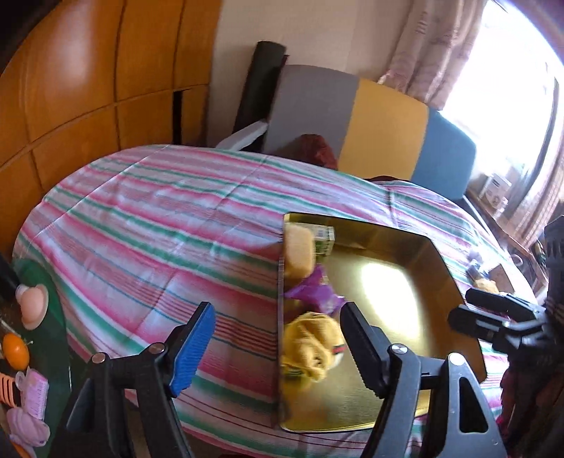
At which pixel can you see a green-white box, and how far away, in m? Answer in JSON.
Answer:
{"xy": [326, 241], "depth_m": 0.297}

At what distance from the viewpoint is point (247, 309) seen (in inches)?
9.73

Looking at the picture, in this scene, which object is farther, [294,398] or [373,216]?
[373,216]

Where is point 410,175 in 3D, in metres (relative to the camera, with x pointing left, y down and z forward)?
(-0.664, -0.351, 0.890)

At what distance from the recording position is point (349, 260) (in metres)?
0.329

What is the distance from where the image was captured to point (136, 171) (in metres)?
0.446

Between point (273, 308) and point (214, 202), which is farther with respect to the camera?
point (214, 202)

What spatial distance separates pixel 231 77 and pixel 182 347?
1472 millimetres

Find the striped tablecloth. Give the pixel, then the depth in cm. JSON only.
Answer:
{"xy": [159, 218], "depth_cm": 33.7}

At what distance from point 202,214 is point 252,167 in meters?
0.220

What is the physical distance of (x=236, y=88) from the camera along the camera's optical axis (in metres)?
1.072

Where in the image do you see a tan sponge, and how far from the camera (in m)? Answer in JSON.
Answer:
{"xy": [299, 254], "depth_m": 0.245}

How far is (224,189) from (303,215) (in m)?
0.195

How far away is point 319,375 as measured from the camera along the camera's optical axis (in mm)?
161

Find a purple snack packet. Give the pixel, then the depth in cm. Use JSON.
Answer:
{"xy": [314, 292], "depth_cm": 22.8}

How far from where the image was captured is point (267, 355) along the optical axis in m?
0.209

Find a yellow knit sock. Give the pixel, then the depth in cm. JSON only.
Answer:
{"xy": [310, 340], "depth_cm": 17.3}

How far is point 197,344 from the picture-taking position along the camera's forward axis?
91mm

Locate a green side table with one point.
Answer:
[53, 338]

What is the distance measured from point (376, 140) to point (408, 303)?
2.833 feet

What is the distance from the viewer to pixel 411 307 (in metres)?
0.278

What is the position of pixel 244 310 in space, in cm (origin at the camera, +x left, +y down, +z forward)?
(3.8, 7.6, 24.5)

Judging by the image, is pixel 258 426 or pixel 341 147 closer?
pixel 258 426
